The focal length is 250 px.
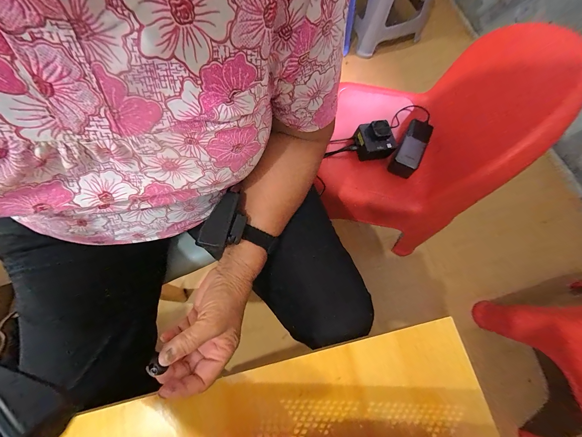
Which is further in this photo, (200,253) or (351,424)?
(200,253)

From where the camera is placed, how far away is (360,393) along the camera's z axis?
274 mm

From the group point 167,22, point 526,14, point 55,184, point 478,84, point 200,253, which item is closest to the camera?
point 167,22

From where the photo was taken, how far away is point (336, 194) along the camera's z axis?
23.35 inches

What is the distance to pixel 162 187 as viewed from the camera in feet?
0.738

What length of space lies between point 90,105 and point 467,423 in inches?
17.58

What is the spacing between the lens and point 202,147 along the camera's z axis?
0.693ft

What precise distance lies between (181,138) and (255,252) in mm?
151

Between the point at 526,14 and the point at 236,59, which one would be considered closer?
the point at 236,59

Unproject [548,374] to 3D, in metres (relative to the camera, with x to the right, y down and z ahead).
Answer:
(0.707, 0.426, 0.678)

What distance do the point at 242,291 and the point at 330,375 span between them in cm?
13.8

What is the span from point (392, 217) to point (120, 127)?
20.82 inches

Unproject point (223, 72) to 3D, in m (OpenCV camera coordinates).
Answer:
(-0.048, -0.105, 0.177)

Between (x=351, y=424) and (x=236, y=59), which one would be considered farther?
(x=351, y=424)

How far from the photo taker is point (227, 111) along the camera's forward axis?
0.194 meters

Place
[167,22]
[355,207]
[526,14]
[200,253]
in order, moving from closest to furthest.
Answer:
[167,22] → [200,253] → [355,207] → [526,14]

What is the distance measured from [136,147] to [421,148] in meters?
0.547

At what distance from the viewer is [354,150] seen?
1.901 ft

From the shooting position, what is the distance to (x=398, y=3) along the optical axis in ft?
3.310

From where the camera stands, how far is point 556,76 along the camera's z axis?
39.7 cm

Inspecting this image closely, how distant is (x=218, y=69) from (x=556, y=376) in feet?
3.448

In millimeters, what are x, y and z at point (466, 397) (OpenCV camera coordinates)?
(193, 196, 272)

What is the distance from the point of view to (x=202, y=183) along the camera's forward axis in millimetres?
237
